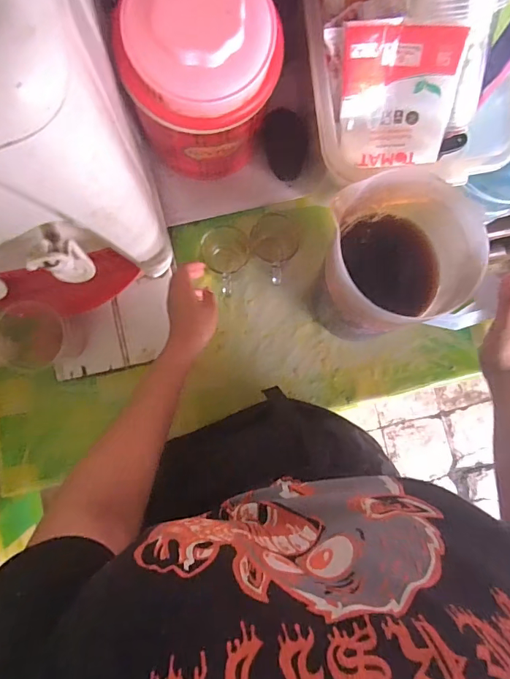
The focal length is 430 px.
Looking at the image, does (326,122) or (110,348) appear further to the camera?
(110,348)

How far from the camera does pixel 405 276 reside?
601 millimetres

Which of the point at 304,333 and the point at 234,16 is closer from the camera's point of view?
the point at 234,16

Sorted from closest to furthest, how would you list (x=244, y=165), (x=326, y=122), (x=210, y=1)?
(x=210, y=1) → (x=326, y=122) → (x=244, y=165)

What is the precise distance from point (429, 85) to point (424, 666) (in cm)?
54.0

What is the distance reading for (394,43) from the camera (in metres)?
0.470

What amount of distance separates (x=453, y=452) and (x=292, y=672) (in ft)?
4.517

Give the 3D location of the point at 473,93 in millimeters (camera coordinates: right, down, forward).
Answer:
(259, -292, 510)

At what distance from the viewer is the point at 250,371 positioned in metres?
0.673

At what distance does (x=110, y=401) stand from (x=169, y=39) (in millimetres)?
477

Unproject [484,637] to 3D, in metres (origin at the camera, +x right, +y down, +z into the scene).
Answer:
(0.094, 0.123, 0.177)

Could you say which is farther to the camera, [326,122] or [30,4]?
[326,122]

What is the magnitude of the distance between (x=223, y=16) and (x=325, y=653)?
0.505m

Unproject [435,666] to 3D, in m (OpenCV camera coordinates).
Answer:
(0.070, 0.126, 0.165)

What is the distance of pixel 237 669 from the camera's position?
0.172 meters

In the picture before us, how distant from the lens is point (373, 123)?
0.518 m

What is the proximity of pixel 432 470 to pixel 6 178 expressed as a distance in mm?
1442

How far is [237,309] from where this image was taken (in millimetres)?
679

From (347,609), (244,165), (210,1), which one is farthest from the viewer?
(244,165)

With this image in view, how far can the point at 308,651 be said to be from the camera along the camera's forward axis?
0.173 meters

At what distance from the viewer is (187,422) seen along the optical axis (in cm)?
66.4

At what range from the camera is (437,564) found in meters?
0.212

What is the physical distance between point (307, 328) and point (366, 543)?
47.3 cm
